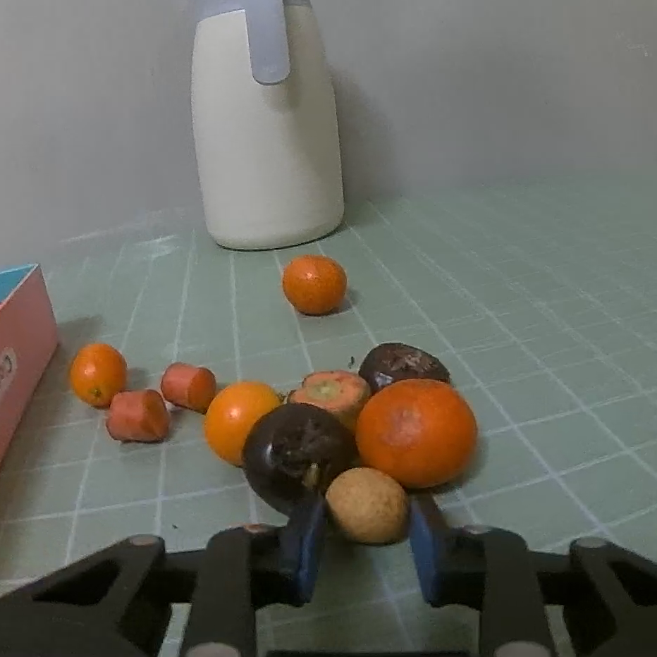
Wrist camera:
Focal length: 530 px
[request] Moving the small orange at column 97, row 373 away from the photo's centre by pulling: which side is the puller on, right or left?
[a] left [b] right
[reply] [a] left
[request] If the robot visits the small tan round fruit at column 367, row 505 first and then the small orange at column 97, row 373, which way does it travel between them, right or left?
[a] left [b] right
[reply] [a] left
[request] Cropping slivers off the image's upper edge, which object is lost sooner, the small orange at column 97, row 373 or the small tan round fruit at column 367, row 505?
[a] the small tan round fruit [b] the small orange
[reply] [b] the small orange
